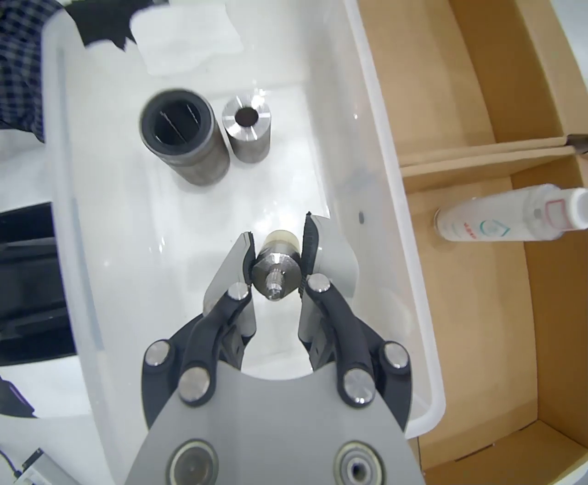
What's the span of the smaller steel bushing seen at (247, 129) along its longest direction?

The overall length of the smaller steel bushing seen at (247, 129) works out to 56 mm.

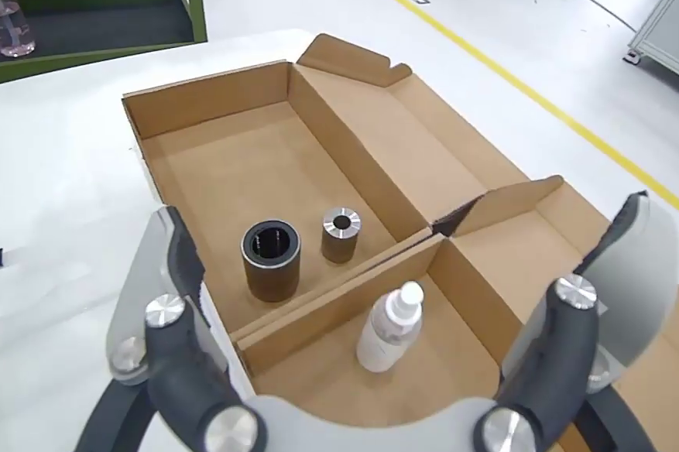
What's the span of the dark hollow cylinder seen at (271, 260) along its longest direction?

The overall length of the dark hollow cylinder seen at (271, 260) works out to 81 mm.

